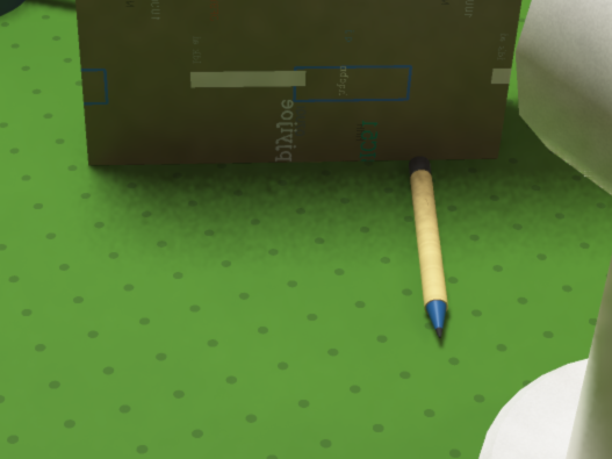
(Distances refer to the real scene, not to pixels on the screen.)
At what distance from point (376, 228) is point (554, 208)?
8.4 cm

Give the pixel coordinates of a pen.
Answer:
(429, 242)

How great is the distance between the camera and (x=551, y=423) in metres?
0.510

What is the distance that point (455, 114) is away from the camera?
2.183 ft

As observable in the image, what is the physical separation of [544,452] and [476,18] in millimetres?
216

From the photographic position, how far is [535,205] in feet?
2.164

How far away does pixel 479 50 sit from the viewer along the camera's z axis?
64.4cm

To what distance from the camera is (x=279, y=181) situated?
0.666m

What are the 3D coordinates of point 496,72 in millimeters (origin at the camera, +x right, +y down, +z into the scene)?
(86, -71, 652)

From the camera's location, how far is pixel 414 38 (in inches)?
25.08

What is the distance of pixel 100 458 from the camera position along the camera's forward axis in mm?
536

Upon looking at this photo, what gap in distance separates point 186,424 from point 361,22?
0.195 metres

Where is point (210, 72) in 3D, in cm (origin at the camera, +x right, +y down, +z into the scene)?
(-4.2, -7.0, 64.1)

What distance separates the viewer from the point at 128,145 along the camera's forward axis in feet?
2.177
